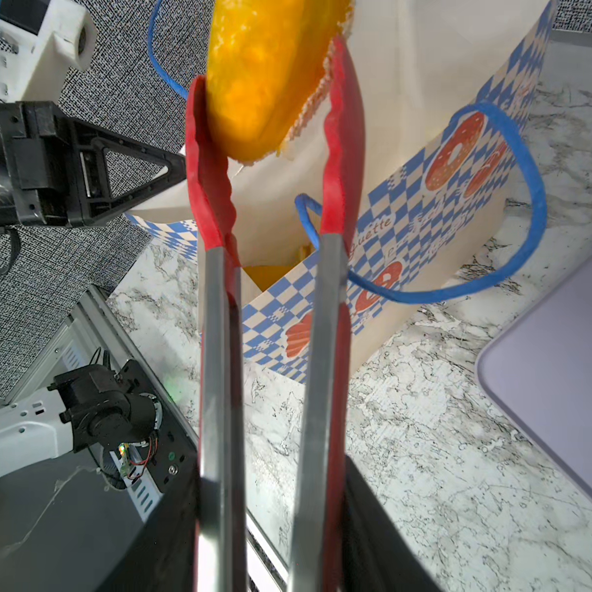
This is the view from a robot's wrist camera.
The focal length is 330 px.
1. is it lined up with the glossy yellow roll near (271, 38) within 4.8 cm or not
nope
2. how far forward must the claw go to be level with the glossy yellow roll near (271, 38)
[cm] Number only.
5.5
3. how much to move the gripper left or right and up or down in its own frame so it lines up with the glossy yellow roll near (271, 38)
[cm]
0.1 left, 10.5 up
